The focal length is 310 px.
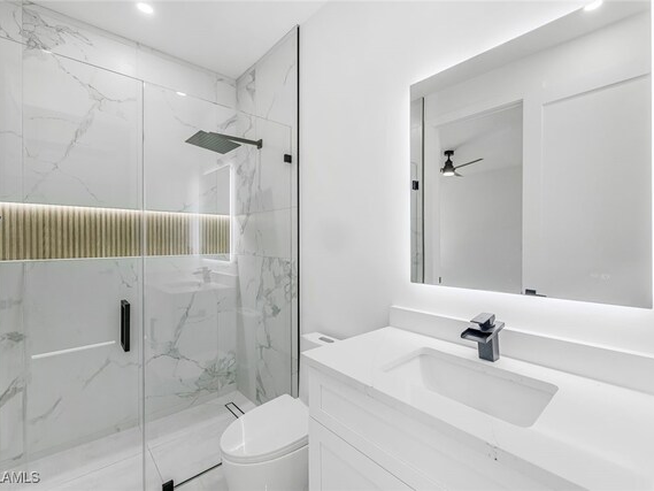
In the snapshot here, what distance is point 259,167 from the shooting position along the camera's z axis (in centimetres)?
214

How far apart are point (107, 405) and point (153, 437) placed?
347 millimetres

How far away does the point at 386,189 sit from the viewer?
1.46m

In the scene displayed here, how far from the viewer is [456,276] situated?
1.24 meters

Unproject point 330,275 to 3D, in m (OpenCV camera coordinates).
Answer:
(0.02, 0.17, 1.77)

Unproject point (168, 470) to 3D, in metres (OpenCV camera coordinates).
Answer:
(-0.84, 1.19, 1.64)

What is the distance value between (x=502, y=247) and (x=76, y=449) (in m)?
2.36

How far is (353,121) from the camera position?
63.8 inches

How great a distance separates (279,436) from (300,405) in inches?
9.8

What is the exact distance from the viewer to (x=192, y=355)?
6.34ft

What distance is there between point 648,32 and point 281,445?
1800 mm

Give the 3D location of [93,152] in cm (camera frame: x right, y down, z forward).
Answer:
(-126, -50, 168)

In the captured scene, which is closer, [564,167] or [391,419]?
[391,419]

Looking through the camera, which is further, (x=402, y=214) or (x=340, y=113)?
(x=340, y=113)

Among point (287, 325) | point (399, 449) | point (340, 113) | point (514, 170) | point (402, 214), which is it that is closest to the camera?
point (399, 449)

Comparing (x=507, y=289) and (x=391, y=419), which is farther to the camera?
(x=507, y=289)

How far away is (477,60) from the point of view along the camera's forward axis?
3.82 ft

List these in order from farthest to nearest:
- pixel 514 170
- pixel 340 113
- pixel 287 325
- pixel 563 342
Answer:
pixel 287 325
pixel 340 113
pixel 514 170
pixel 563 342

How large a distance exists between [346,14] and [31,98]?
1646 millimetres

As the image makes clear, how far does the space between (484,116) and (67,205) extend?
202 cm

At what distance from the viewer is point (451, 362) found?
105 cm

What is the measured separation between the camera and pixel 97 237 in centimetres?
169

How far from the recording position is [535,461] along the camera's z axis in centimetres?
53
